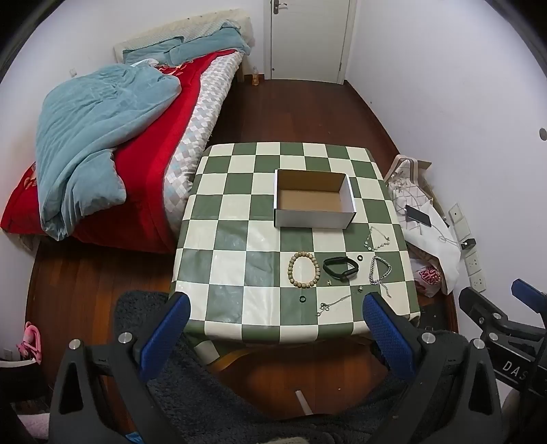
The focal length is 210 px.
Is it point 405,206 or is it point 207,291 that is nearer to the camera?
point 207,291

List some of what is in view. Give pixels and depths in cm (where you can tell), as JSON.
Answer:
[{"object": "empty white cardboard box", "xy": [314, 218], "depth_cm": 45.7}, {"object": "dark rug", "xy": [204, 392], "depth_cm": 26.4}, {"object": "black wristband", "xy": [341, 267], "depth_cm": 44.5}, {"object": "phone", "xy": [418, 214], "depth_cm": 81.2}, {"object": "thin necklace", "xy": [337, 302]}, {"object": "green-and-cream checkered table", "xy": [239, 218], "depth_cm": 50.3}]

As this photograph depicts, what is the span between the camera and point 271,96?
1.70 m

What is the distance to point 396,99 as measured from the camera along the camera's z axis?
110.2 cm

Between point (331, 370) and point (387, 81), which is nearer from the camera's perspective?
point (331, 370)

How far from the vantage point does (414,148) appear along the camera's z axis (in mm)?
1044

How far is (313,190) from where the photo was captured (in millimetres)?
547

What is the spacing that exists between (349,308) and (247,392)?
585 mm

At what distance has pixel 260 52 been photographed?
1.62 metres

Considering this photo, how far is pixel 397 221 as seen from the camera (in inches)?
20.01

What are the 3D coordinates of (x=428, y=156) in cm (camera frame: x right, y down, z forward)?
(88.9, -44.1, 92.2)

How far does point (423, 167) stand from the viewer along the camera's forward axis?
86.5 cm

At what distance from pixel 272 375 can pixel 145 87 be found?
4.333 feet

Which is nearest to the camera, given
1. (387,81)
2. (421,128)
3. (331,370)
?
(331,370)

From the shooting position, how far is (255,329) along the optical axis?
378 millimetres

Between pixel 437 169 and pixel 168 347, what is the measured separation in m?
1.28

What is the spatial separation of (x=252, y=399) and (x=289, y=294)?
0.57 metres

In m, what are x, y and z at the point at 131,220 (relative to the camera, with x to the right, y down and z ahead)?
(-0.476, -0.038, 0.579)
